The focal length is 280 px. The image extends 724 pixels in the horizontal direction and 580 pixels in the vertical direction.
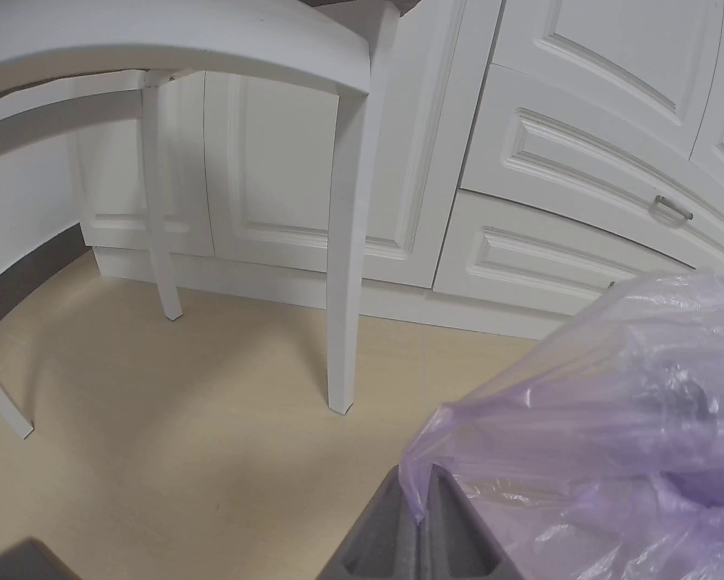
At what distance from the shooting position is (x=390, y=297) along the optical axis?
1.684ft

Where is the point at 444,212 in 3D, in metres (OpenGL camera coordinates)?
(0.122, 0.120, -0.416)

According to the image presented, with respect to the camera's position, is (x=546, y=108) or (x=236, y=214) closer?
(x=546, y=108)

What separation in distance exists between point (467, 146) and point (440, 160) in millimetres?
44

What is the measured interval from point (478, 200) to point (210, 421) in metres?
0.482

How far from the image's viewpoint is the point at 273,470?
0.280m

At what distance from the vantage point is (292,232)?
47.1cm

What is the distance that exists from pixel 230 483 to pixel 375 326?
1.128ft

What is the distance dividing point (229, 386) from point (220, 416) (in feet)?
0.167

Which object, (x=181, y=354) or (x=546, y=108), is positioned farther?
(x=181, y=354)

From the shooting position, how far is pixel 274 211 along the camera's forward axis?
45.6 cm

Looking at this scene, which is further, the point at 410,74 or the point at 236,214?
the point at 236,214

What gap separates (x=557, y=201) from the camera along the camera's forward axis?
1.204ft

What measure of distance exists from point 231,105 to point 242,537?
0.542 metres

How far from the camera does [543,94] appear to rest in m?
0.299

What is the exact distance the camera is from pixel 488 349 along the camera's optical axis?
0.486m

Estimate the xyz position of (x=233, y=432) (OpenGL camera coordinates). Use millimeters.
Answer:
(-165, -171, -318)

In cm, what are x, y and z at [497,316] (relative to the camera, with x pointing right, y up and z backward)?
(25.7, -4.7, -50.0)

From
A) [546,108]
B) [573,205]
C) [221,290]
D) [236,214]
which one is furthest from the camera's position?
[221,290]

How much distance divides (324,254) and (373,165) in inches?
10.93

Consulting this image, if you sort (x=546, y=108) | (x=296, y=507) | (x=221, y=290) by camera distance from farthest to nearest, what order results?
(x=221, y=290)
(x=546, y=108)
(x=296, y=507)

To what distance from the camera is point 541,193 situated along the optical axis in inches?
14.46

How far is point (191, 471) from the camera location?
0.873 feet
